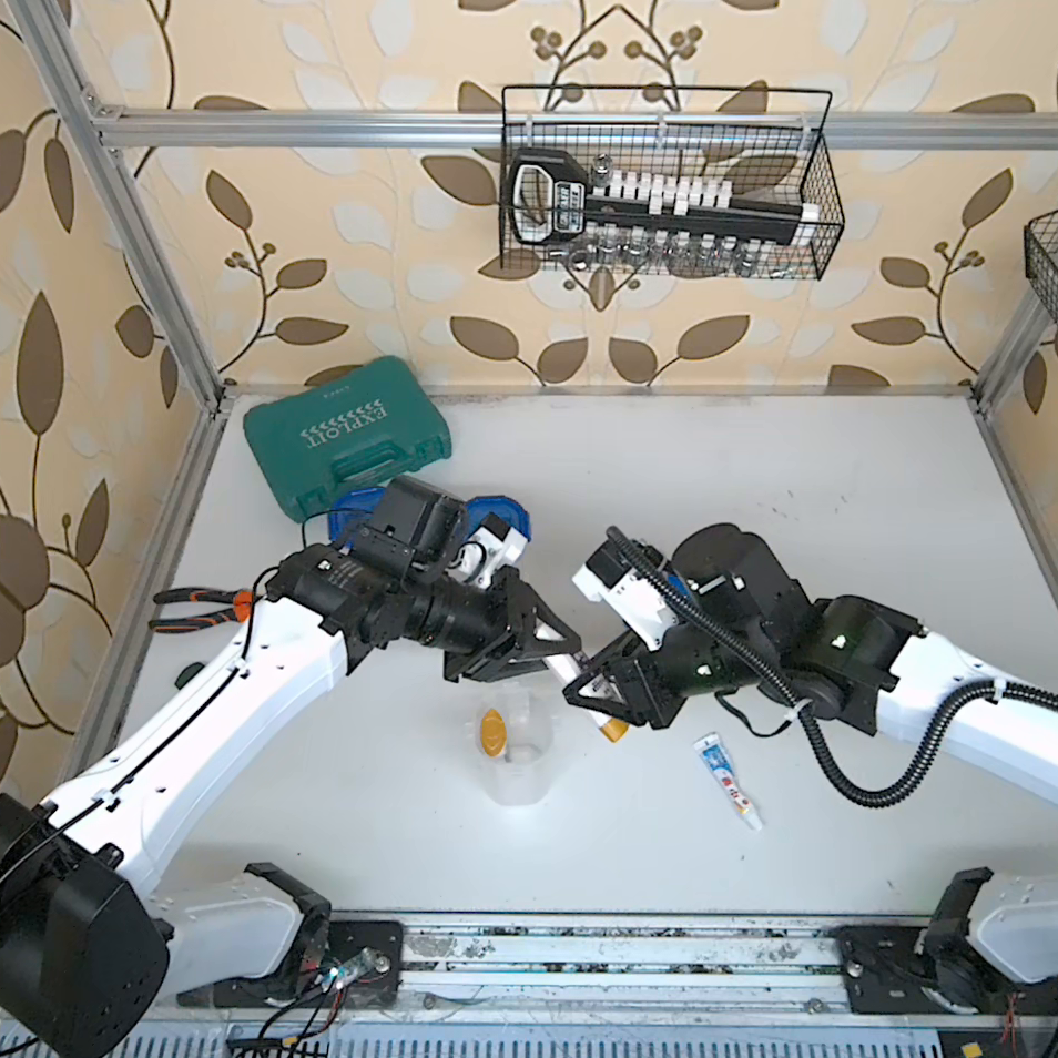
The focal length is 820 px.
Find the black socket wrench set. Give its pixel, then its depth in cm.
(594, 206), 86.4 cm
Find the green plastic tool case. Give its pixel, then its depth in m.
(306, 449), 1.109 m
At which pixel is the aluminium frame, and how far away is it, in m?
(113, 141), 0.955 m
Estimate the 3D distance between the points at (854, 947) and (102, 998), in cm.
64.1
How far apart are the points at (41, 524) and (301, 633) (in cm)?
53.0
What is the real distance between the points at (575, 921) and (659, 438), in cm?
68.5
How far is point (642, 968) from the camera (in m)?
0.765
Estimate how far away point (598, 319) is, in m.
1.178
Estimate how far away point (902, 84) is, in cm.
91.1
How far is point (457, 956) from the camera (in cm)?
76.7
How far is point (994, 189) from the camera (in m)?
1.014
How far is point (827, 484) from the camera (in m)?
1.129
